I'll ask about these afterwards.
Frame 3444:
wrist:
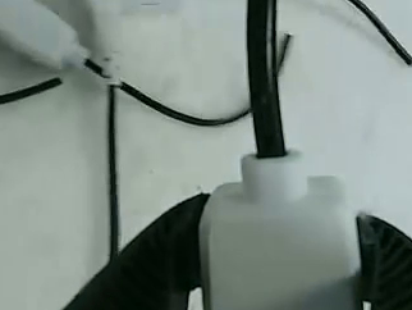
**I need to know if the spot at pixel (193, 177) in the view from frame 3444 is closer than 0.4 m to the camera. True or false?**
true

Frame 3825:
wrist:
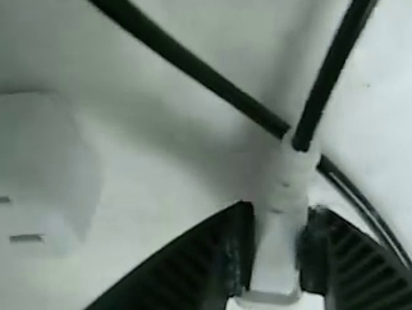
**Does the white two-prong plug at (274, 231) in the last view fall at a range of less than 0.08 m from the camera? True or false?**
false

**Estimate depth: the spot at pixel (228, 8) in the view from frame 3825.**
Somewhere near 0.096 m.

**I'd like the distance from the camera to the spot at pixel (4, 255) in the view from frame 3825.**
0.122 m or so.

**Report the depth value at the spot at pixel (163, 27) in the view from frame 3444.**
0.287 m, roughly.

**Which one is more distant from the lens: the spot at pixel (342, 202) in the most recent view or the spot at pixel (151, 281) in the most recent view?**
I'd go with the spot at pixel (342, 202) in the most recent view.

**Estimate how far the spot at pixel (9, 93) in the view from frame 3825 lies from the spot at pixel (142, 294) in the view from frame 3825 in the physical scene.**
Looks like 0.046 m.

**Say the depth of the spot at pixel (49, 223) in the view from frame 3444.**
Approximately 0.264 m.

